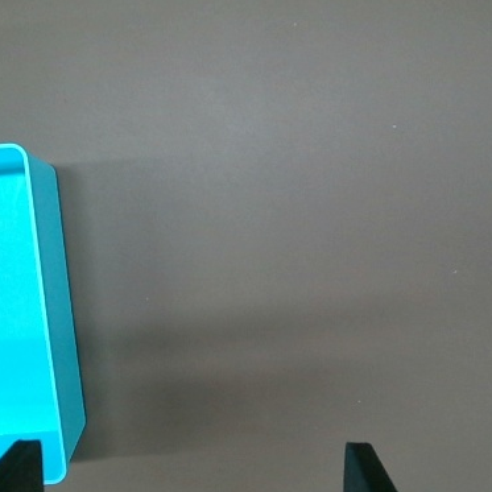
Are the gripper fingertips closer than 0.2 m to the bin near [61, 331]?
nope
